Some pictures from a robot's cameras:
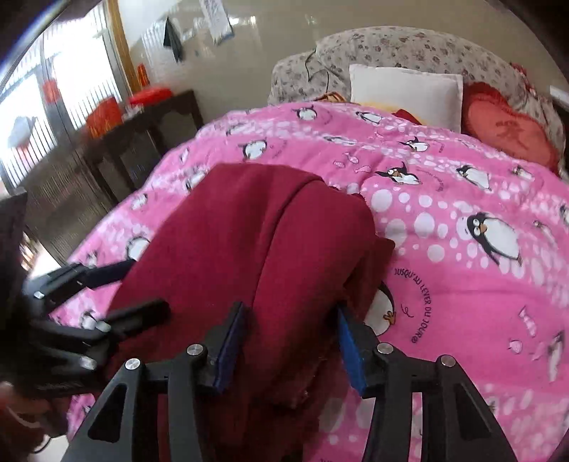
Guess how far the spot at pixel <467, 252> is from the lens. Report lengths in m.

0.116 meters.

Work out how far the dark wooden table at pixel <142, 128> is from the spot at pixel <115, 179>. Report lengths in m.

0.813 meters.

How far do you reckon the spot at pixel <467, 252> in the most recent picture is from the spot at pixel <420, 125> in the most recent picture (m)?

0.320 meters.

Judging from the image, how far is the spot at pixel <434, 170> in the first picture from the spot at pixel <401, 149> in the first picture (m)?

0.077 meters.

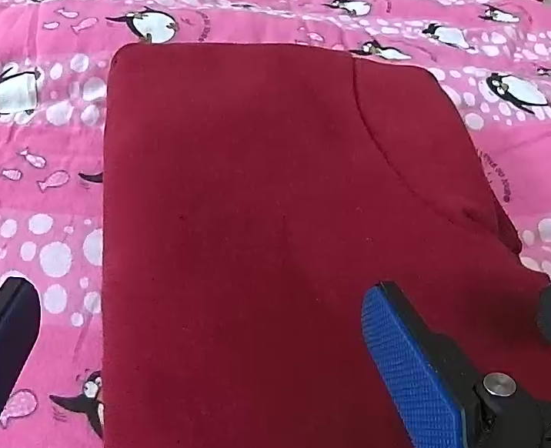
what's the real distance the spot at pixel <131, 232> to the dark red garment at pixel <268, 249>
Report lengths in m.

0.054 meters.

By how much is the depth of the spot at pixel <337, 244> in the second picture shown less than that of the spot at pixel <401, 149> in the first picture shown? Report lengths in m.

0.066 meters.

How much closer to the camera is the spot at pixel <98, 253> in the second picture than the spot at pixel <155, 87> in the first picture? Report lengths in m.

1.129 meters.

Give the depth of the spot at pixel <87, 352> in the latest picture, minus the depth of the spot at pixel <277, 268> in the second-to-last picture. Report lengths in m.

0.073 meters.

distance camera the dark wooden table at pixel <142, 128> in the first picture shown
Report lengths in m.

1.112 meters.

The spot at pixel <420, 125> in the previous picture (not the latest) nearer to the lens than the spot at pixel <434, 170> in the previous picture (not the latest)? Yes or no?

No.

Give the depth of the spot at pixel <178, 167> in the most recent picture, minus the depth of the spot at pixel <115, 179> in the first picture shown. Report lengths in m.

-1.365 meters.

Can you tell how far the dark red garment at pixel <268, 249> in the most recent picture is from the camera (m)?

0.184 meters.

